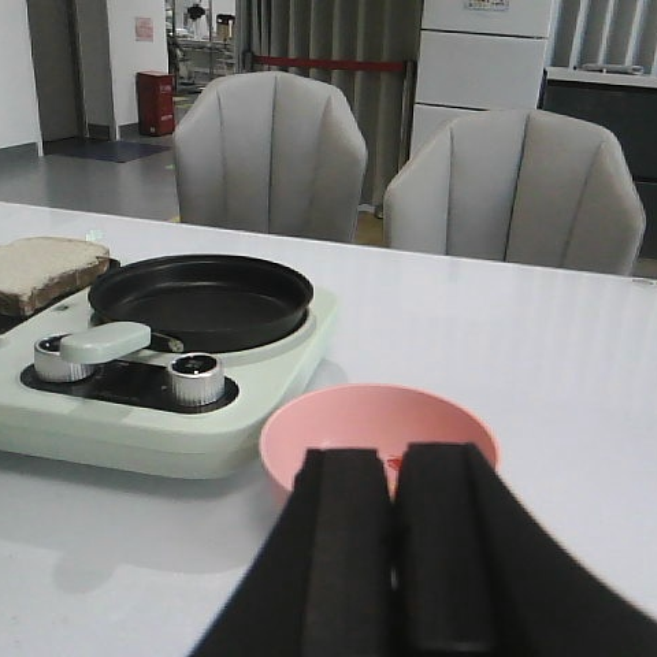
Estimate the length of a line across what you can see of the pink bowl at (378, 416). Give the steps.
Actual size ≈ 13.1 cm
Opposite edges: (259, 445), (488, 428)
Size in the image = √((488 - 259)² + (445 - 428)²) = 230 px
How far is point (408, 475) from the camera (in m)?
0.10
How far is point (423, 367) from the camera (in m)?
0.59
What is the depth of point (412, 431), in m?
0.42
